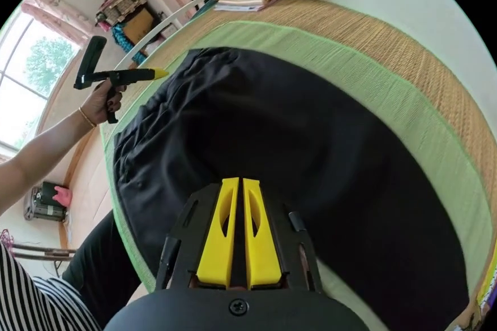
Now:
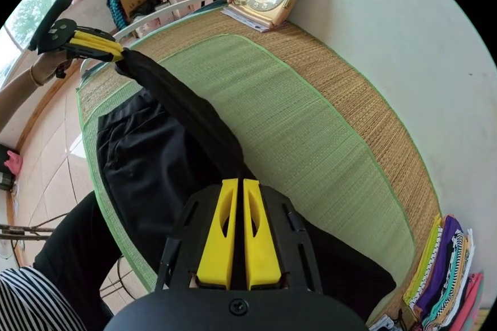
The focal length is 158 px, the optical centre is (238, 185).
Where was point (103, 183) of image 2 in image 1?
[118, 198]
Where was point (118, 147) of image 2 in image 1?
[127, 160]
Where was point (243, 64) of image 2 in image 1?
[242, 42]
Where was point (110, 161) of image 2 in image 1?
[122, 175]
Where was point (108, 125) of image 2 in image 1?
[121, 141]
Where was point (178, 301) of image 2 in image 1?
on the gripper
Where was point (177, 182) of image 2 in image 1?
[179, 182]
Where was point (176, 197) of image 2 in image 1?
[180, 201]
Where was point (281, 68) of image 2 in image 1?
[285, 32]
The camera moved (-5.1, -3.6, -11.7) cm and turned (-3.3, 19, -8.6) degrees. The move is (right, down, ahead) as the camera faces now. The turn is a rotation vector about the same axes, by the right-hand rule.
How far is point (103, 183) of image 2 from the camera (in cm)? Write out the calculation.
Match in image 1: (118, 198)
Lens distortion: too large to triangulate
Depth: about 35.9 cm
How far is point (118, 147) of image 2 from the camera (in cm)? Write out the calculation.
Match in image 1: (127, 160)
Lens distortion: too large to triangulate
Depth: about 36.4 cm
